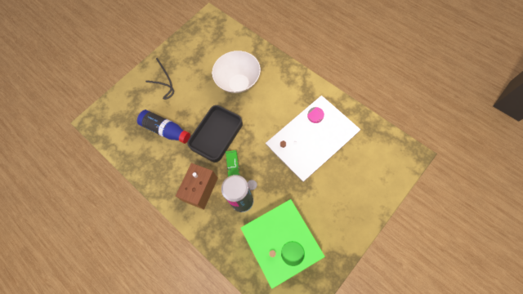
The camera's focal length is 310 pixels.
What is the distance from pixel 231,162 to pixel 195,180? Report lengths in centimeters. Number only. 10
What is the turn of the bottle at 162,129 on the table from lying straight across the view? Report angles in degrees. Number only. 27
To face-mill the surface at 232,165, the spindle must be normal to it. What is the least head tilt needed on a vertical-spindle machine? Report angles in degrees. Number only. 0
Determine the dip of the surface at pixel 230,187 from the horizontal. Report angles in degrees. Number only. 0
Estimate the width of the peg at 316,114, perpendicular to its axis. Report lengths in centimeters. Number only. 4
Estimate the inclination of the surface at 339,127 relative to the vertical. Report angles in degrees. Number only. 90
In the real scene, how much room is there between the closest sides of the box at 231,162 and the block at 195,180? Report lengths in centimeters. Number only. 3
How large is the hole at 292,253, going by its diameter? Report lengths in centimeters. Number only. 5
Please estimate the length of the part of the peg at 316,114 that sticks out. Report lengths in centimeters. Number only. 1
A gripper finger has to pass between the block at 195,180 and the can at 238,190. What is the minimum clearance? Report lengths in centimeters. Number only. 5
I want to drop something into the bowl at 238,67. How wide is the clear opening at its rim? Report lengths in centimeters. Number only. 12
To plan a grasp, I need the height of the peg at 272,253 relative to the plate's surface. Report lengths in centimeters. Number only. 1
